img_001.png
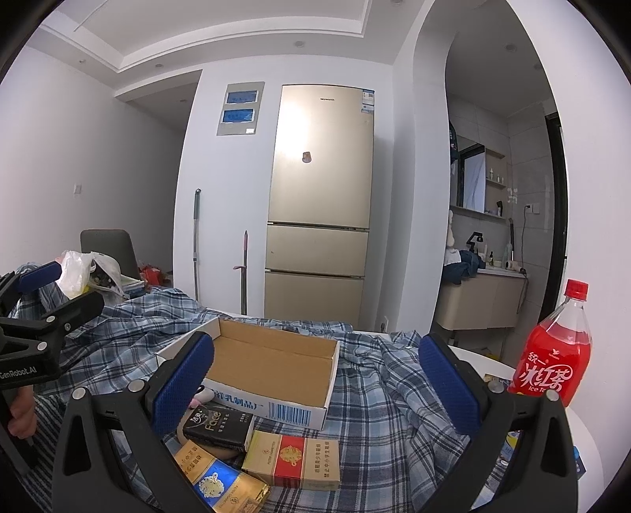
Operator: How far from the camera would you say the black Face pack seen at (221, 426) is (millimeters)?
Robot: 182 mm
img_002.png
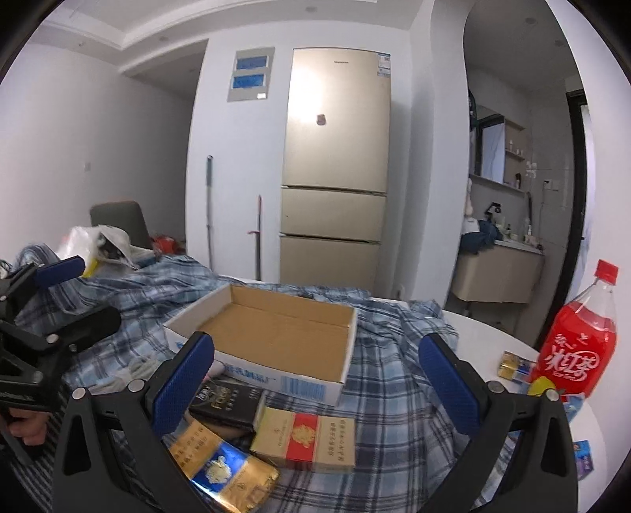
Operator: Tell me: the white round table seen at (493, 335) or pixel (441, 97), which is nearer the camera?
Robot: the white round table seen at (493, 335)
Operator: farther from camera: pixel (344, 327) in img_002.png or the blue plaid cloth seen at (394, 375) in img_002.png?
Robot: pixel (344, 327) in img_002.png
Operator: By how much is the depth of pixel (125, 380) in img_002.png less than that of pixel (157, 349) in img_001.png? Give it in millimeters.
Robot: 186 mm
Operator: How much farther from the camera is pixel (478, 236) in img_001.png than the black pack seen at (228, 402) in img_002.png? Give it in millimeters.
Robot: 1316 mm
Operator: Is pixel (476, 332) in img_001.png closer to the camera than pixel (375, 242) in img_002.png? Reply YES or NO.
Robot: NO
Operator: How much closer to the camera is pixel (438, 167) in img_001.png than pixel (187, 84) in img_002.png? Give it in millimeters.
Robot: 1022 mm
